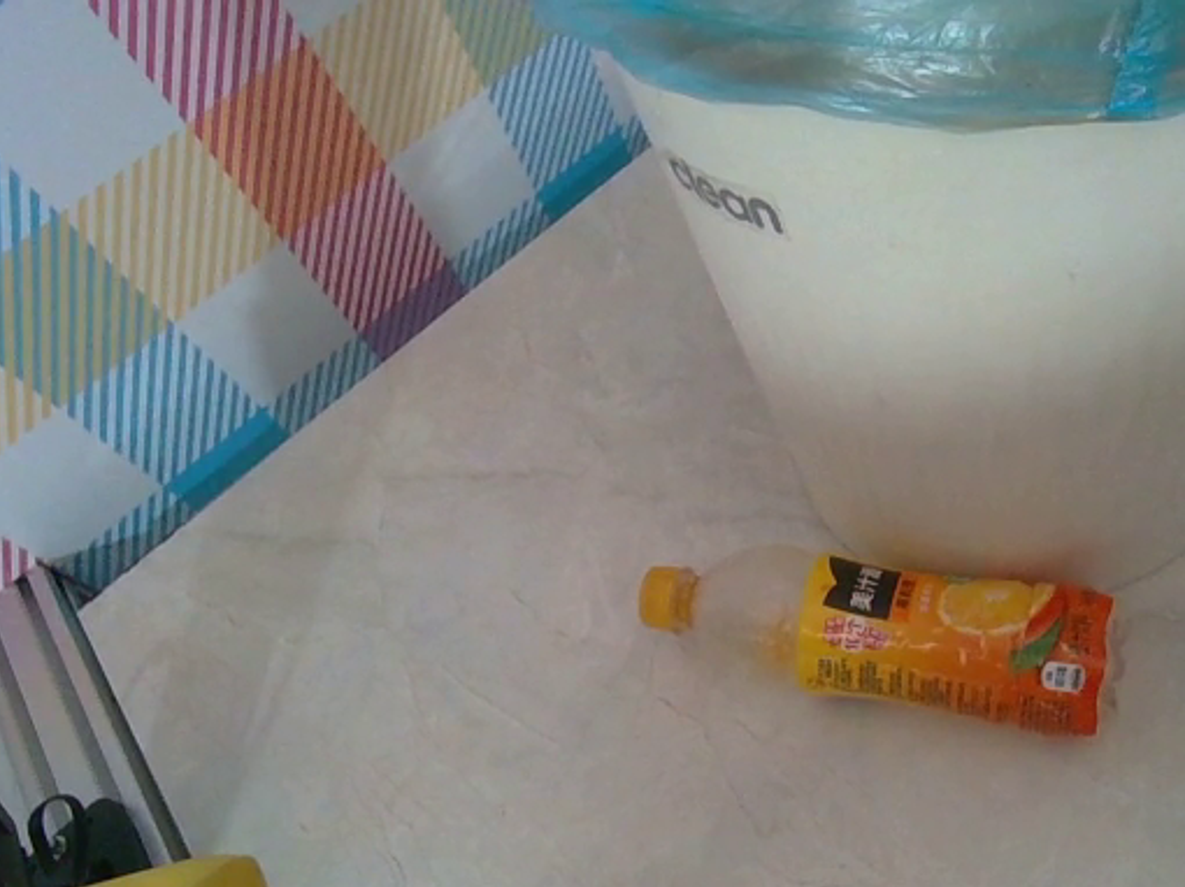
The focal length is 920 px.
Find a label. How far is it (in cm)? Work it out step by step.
Position in the image: (1007, 651)
Opposite edges: (801, 626), (1107, 665)
Span in pixels = √((1107 − 801)² + (665 − 626)²) = 308 px
Physical span ≈ 11.7 cm
Distance = focal length × physical span / span in pixels = 920 × 11.7 / 308 = 34.9 cm
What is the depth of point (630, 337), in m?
0.572
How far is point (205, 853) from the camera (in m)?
0.464
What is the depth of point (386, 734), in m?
0.471
